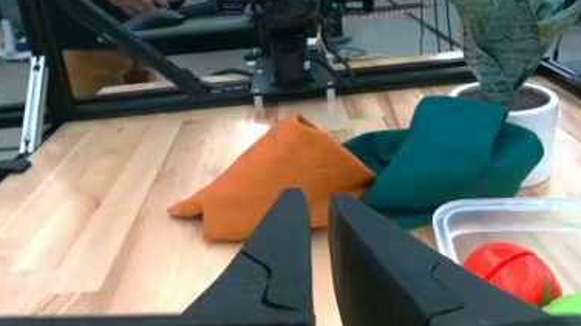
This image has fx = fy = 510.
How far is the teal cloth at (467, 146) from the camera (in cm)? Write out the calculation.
Actual span ≈ 12.2 cm
Edges: (378, 176), (524, 128)
Apparent span = √((524 - 378)² + (176 - 128)²) = 154 px
Distance = focal length · actual span / apparent span = 510 · 12.2 / 154 = 40.4 cm
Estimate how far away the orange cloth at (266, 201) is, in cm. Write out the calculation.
Actual span ≈ 13.2 cm
Edges: (217, 241), (339, 145)
Apparent span = √((339 - 217)² + (241 - 145)²) = 155 px
Distance = focal length · actual span / apparent span = 510 · 13.2 / 155 = 43.4 cm
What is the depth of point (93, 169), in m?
0.616
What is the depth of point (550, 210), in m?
0.317
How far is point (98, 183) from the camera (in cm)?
57.6
